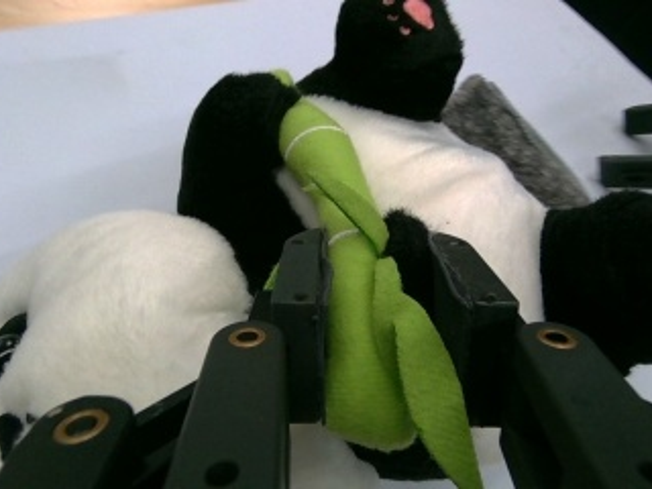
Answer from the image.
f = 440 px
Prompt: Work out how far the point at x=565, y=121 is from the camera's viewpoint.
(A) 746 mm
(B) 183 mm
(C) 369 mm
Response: C

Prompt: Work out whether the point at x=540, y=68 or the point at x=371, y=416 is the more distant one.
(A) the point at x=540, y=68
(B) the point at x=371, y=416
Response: A

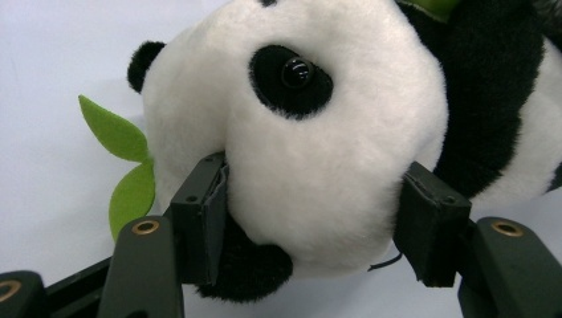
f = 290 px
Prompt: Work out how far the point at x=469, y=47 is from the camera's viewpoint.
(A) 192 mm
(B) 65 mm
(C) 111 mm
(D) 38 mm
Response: C

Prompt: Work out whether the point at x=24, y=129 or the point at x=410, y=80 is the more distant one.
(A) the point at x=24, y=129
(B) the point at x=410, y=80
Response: A

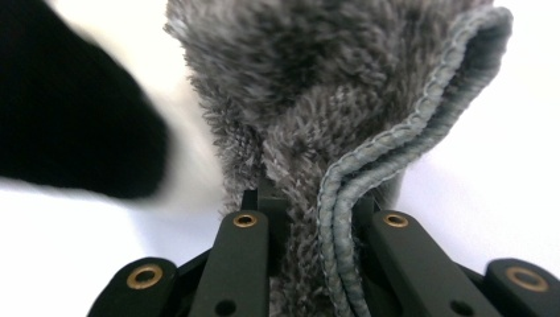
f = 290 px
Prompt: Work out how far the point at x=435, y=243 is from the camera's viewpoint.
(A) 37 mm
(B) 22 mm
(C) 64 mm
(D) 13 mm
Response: C

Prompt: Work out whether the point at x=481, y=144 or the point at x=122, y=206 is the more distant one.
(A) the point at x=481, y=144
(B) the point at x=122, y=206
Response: B

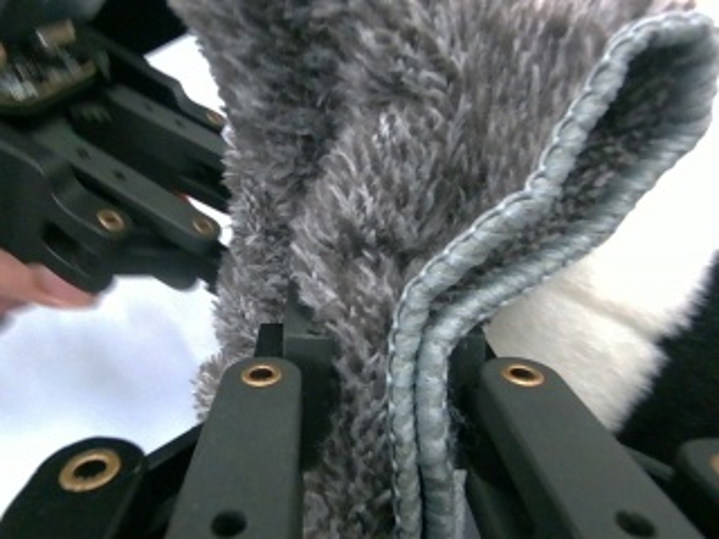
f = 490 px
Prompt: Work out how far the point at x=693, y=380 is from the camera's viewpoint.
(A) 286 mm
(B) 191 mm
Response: B

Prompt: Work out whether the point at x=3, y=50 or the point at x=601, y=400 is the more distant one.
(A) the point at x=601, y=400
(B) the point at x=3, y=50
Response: A

